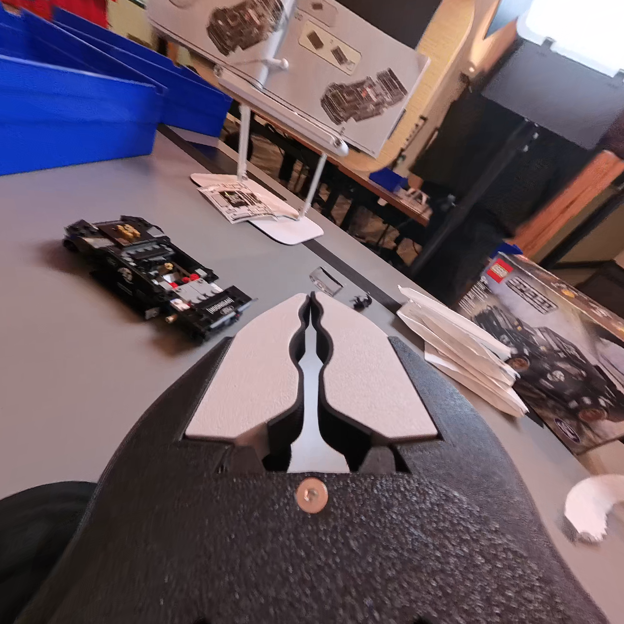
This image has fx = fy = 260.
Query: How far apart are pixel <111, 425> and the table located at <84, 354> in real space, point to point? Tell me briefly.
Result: roughly 2.2 in
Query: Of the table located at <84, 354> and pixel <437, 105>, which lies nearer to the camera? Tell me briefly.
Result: The table located at <84, 354>, I think.
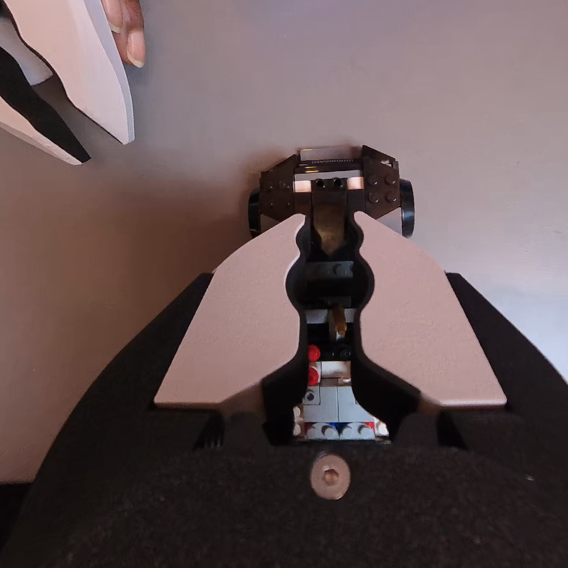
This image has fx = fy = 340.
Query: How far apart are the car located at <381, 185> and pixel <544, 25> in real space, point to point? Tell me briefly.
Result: roughly 5.0 in
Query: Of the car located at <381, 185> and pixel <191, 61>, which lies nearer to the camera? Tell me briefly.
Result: The car located at <381, 185>, I think.
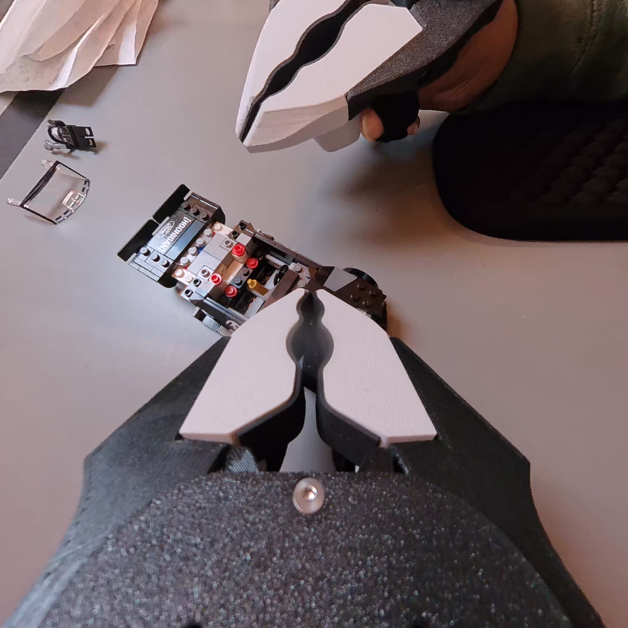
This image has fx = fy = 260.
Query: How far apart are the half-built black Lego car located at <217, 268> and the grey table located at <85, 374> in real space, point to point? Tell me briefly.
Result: roughly 4.5 in
